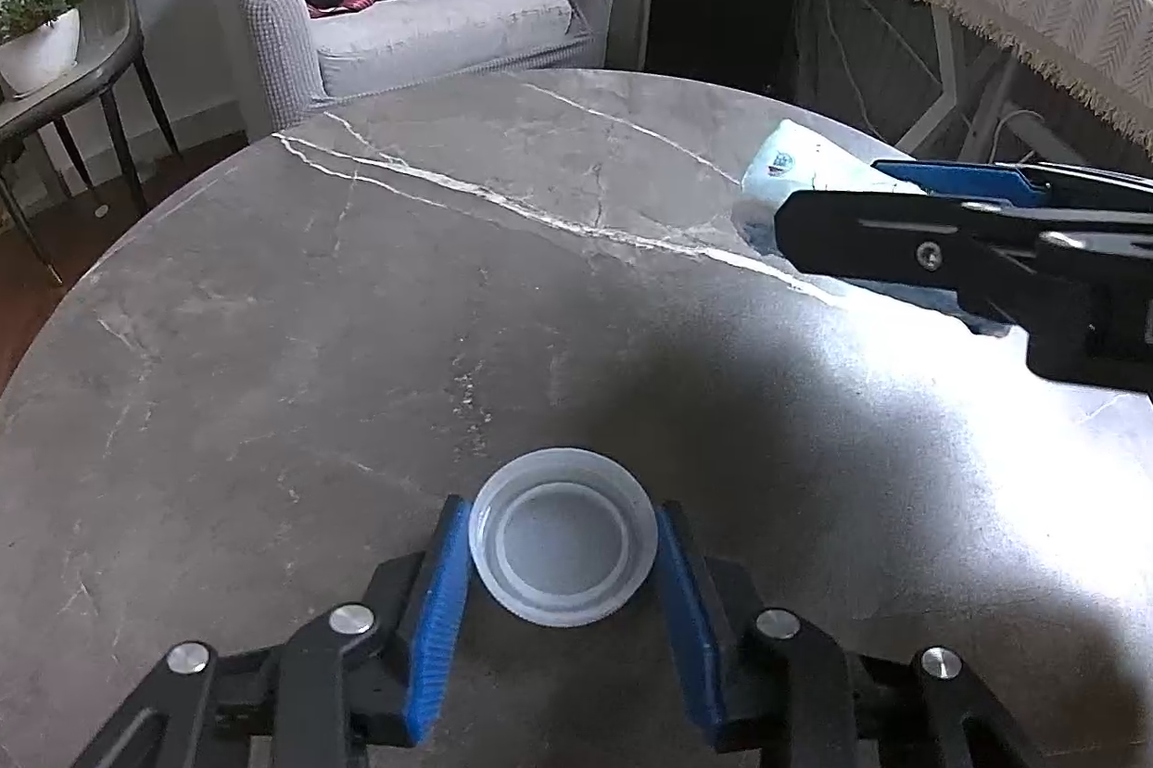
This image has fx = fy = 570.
> To guide a person at the camera from the worktop at (344, 331) to the plastic lid at (562, 548), do I say go left or right?
A. left
B. right
B.
> After an up-down flip of the picture, where would the worktop at (344, 331) sit relative to the plastic lid at (562, 548): right or left?
A. right
B. left
B.
